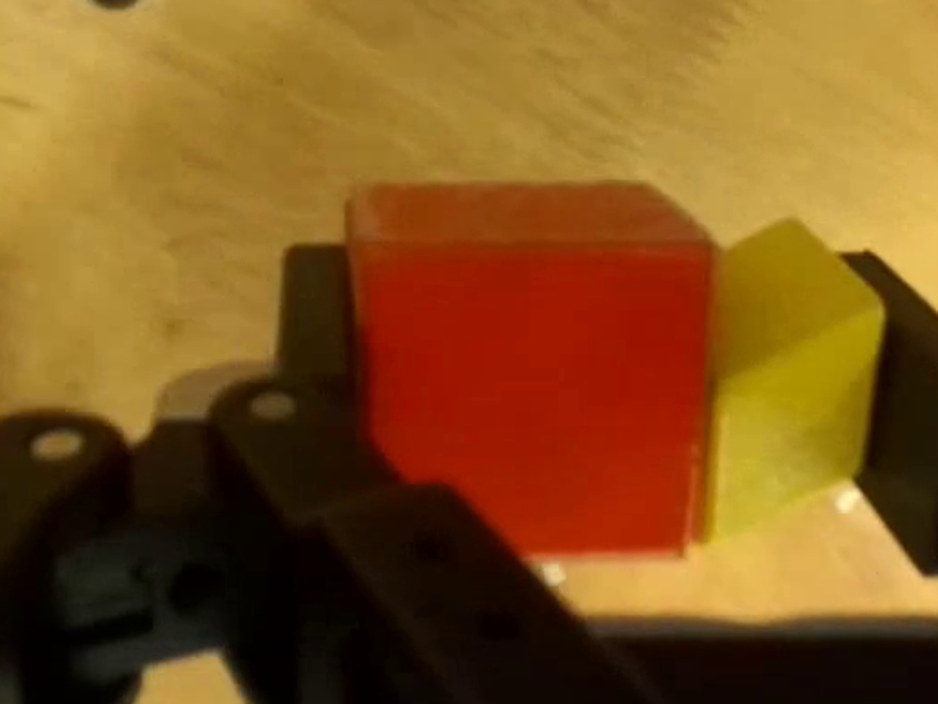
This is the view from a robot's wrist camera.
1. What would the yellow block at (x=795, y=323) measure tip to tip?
Tip to tip, the yellow block at (x=795, y=323) measures about 1.3 inches.
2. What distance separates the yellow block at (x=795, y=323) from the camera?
The distance from the camera to the yellow block at (x=795, y=323) is 5.8 inches.
